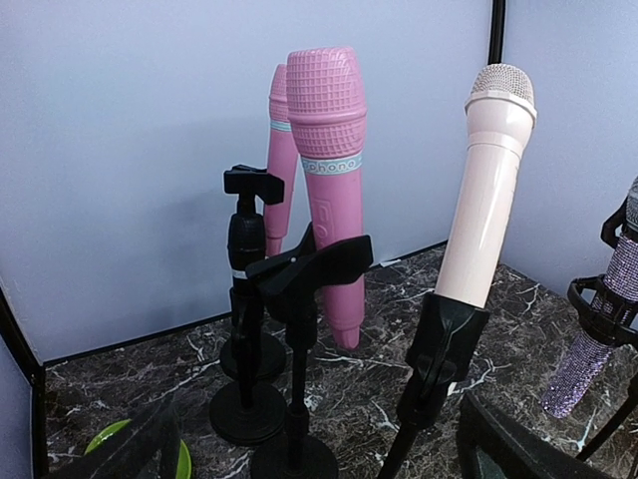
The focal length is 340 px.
Query: How far ahead of the fingertips, in the direction they point, is the empty black stand located at <296, 283>? (in cm) Tell me briefly.
Result: It's 11.6 cm.
Query: How far should the hand move laterally to line up with the empty black stand located at <296, 283>? (in cm) Tell me briefly.
Result: Just about 1.2 cm left.
